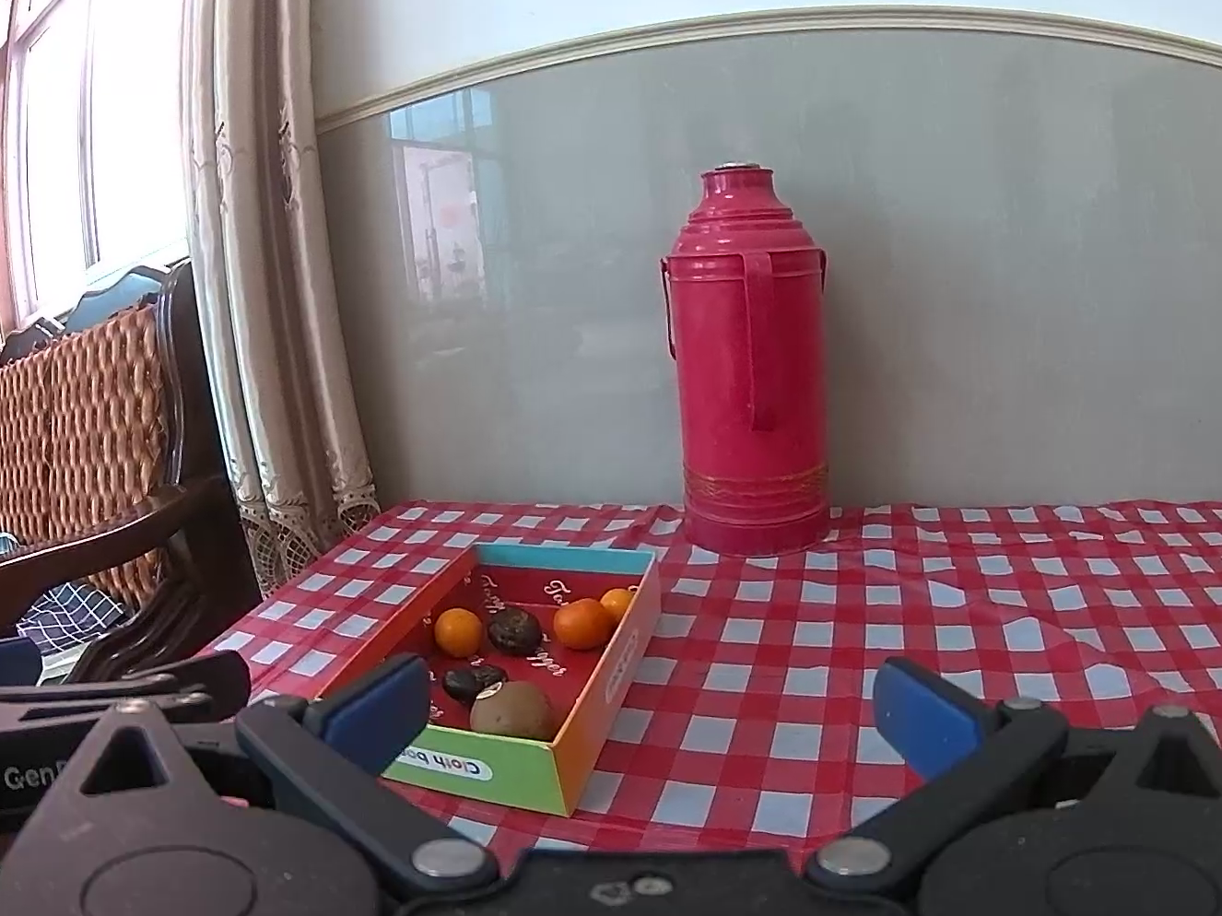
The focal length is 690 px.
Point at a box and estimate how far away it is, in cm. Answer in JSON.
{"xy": [530, 774], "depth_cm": 34.6}
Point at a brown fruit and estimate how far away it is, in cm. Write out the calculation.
Location: (514, 708)
Edges: (474, 703), (553, 713)
Apparent span = sqrt((553 - 474)^2 + (713 - 703)^2) = 80 px
Actual span ≈ 4.8 cm
Distance from the camera = focal length * actual span / apparent span = 690 * 4.8 / 80 = 41.4 cm
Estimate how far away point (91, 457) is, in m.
0.87
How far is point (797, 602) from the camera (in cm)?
56.4
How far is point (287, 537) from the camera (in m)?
0.81
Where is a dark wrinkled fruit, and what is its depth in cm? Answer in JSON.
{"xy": [514, 632], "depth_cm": 50.7}
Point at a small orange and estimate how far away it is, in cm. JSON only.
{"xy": [458, 628], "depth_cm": 50.0}
